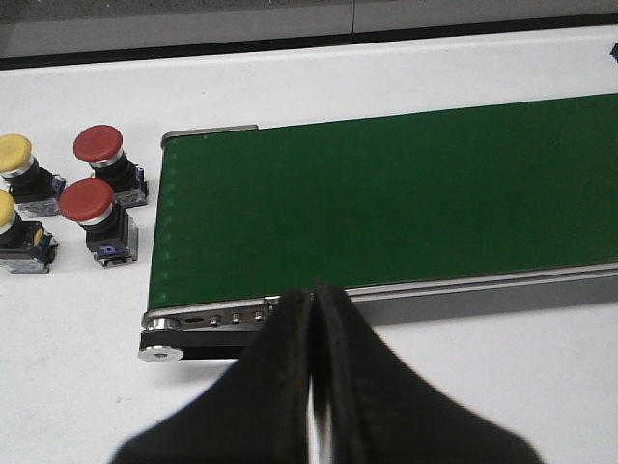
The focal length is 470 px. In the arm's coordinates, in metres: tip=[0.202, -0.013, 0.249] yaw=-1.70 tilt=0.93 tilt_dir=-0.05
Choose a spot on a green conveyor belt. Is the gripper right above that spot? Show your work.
Green conveyor belt: pixel (498, 188)
Spot straight below the gripper: (331, 459)
Gap right in the image ~ 0.126 m
Gap up in the image ~ 0.171 m
Image right, in the arm's axes = (cos(yaw), sin(yaw)) = (cos(-1.70), sin(-1.70)) = (-0.129, -0.992)
Image up, in the arm's axes = (-sin(yaw), cos(yaw)) = (0.992, -0.129)
Move = gap right * image right + gap up * image up = 0.126 * (-0.129, -0.992) + 0.171 * (0.992, -0.129) = (0.153, -0.147) m
New position = tip + move = (0.202, -0.013) + (0.153, -0.147) = (0.355, -0.160) m
Distance to move = sqrt(0.153**2 + (-0.147)**2) = 0.212 m
Lined up (within 0.02 m)? 0.212 >= 0.02, so no
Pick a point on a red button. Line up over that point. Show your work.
Red button: pixel (98, 144)
Spot straight below the gripper: (331, 459)
Gap right in the image ~ -0.180 m
Gap up in the image ~ 0.213 m
Image right, in the arm's axes = (cos(yaw), sin(yaw)) = (cos(-1.70), sin(-1.70)) = (-0.129, -0.992)
Image up, in the arm's axes = (-sin(yaw), cos(yaw)) = (0.992, -0.129)
Move = gap right * image right + gap up * image up = -0.180 * (-0.129, -0.992) + 0.213 * (0.992, -0.129) = (0.235, 0.151) m
New position = tip + move = (0.202, -0.013) + (0.235, 0.151) = (0.437, 0.138) m
Distance to move = sqrt(0.235**2 + 0.151**2) = 0.279 m
Lined up before moving (within 0.02 m)? 0.279 >= 0.02, so no
